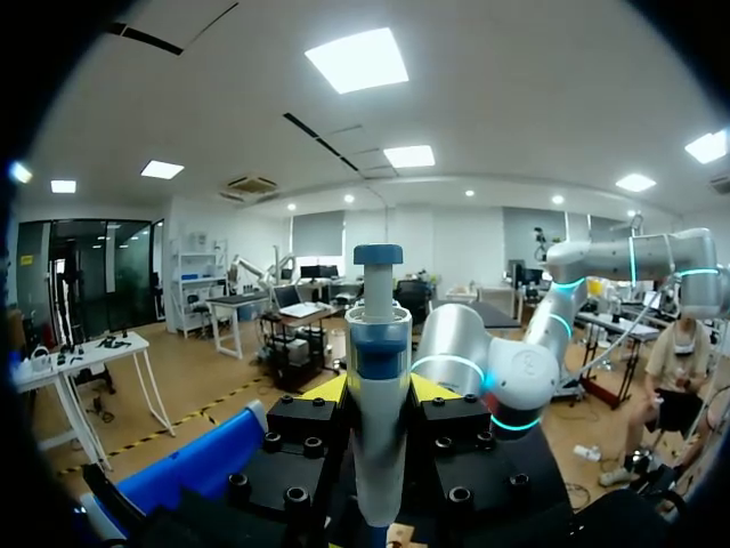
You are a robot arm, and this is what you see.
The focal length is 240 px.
Q1. Determine whether the spot at [455, 171] is located at a distance greater than 20 ft from the camera.
A: Yes B: No
A1. B

Q2. Estimate the true distance between the spot at [235, 370] and the spot at [455, 171].
A: 27.5 ft B: 13.4 ft
A2. B

Q3. Which is the far one, the spot at [245, 394] or the spot at [261, 414]?
A: the spot at [261, 414] B: the spot at [245, 394]
A3. B

Q4. Is the spot at [244, 412] nearer than 0.4 ft to the camera or not?
A: No B: Yes
A4. A

